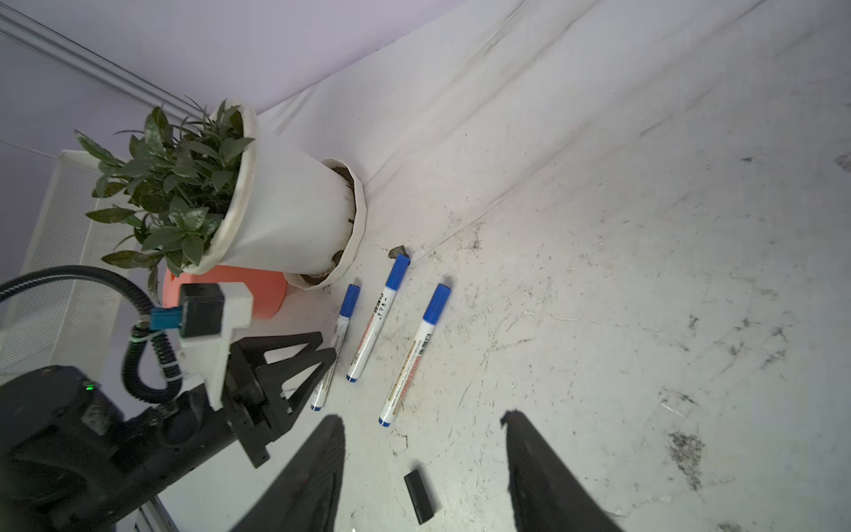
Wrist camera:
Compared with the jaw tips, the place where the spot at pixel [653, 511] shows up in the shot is lower.
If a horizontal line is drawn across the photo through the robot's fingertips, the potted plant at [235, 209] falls above it.
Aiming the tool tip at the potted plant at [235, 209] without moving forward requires 154 mm to the left and 13 mm up.
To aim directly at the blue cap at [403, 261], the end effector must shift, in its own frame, down.
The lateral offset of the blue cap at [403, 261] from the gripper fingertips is 19 mm to the left.
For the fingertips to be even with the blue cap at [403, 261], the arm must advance 209 mm.
